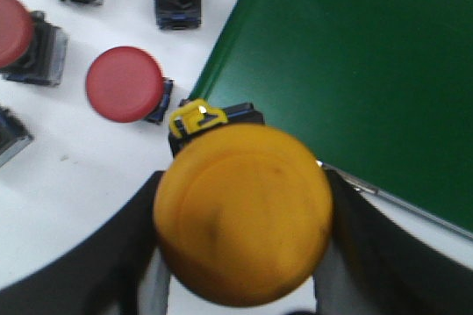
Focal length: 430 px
Does the yellow button stretch wider than 90 mm? (Y/N)
=> N
What's the range from the camera to the yellow button?
=> The yellow button sits about 91 mm away.
